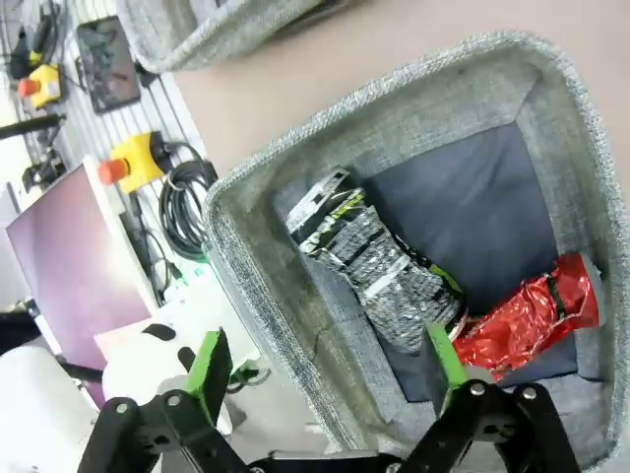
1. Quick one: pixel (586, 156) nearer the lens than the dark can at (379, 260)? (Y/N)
Y.
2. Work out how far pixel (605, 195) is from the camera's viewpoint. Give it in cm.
Pixel (605, 195) sits about 11.8 cm away.
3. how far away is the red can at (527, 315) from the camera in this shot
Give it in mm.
Maybe 189 mm.
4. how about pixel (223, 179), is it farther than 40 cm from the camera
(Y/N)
N.
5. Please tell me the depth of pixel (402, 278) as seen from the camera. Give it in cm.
Roughly 23.1 cm.
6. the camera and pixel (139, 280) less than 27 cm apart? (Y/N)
N.
